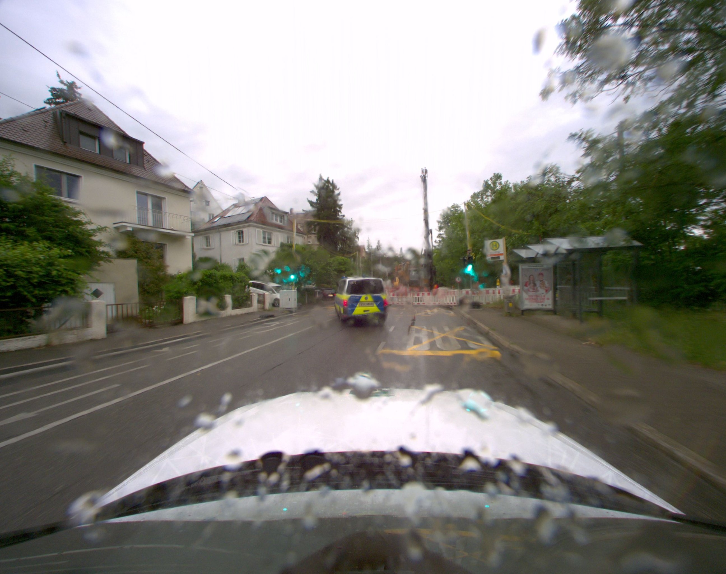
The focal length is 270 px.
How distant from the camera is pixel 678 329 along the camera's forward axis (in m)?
5.58

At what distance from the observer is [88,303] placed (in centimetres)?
825

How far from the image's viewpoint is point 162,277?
1564cm

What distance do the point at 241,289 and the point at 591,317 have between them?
1685cm

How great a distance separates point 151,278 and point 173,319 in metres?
5.82

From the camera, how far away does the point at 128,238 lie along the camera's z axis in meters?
15.6

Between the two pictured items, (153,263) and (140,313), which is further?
(153,263)

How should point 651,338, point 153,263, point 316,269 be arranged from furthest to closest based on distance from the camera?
point 316,269 > point 153,263 > point 651,338

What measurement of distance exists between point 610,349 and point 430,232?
46.6 m

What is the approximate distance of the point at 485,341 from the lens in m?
7.50

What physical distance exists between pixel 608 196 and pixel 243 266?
26290 millimetres

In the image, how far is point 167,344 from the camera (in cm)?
779

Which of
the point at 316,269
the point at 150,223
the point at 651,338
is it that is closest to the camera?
the point at 651,338

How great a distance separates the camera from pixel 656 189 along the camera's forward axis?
626cm

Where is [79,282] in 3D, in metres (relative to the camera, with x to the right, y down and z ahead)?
(-8.48, -0.10, 7.99)

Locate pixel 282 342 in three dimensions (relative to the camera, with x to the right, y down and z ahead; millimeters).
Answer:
(-2418, 1610, 7694)

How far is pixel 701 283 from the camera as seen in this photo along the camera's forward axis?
9056 mm

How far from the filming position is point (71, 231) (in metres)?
9.71

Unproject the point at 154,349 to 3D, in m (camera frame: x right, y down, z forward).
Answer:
(-5.77, 1.70, 7.34)

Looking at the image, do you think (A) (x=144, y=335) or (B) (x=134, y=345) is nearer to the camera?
(B) (x=134, y=345)

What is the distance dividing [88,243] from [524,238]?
65.2ft

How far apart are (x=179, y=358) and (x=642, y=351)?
9.51 metres

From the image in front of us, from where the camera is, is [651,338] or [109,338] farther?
[109,338]
